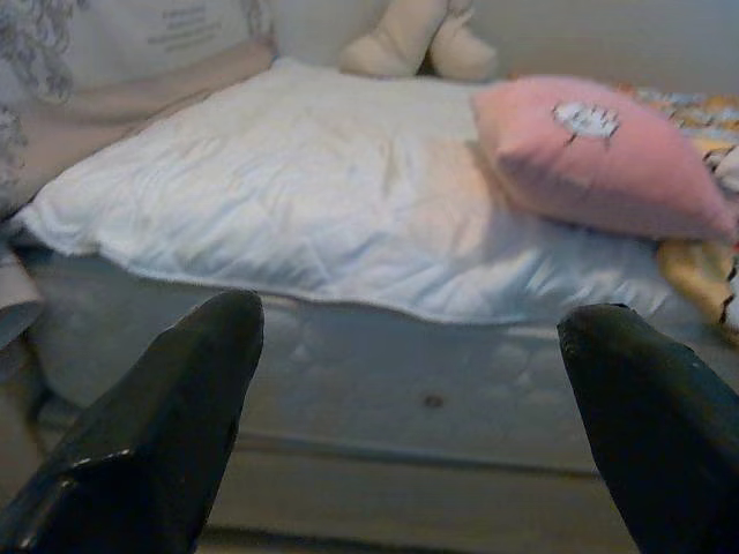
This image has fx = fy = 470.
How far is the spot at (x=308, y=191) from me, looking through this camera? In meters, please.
0.615 meters
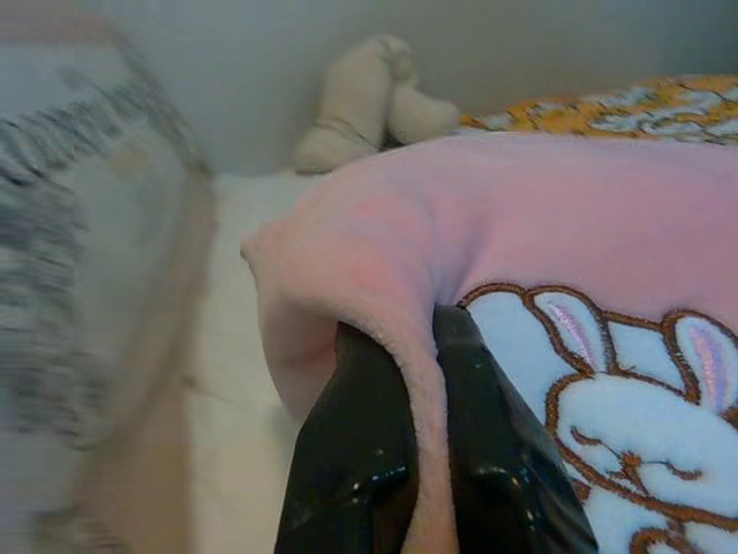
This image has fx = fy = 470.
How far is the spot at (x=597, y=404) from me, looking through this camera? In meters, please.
0.103 meters
